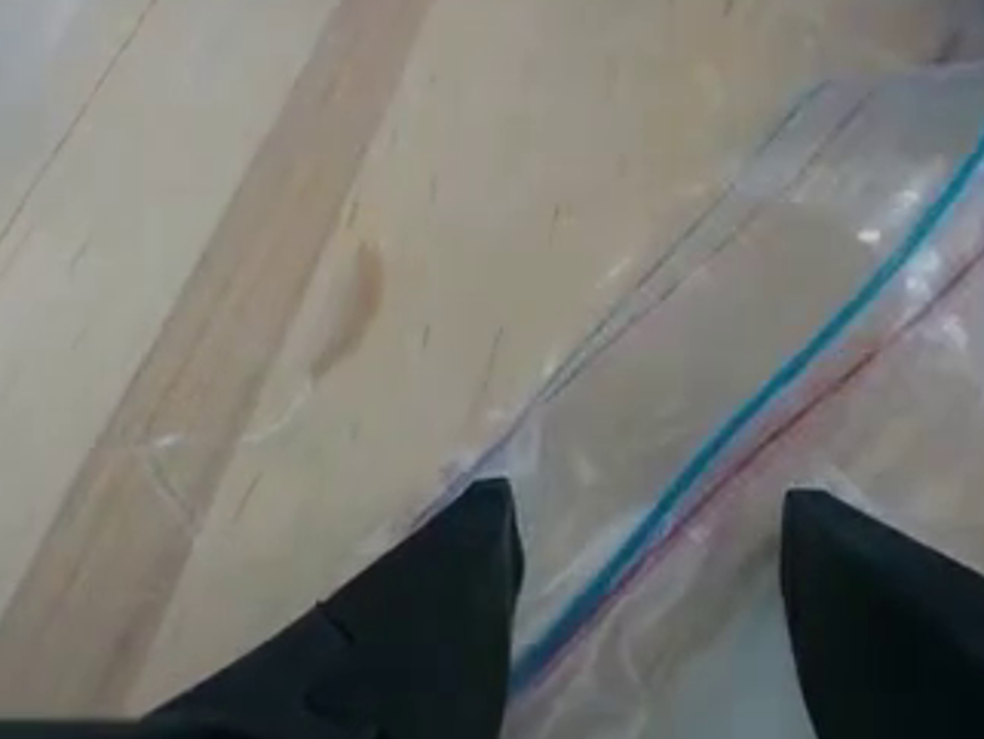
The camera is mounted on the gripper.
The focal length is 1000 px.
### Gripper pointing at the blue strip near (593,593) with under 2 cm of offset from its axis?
Yes

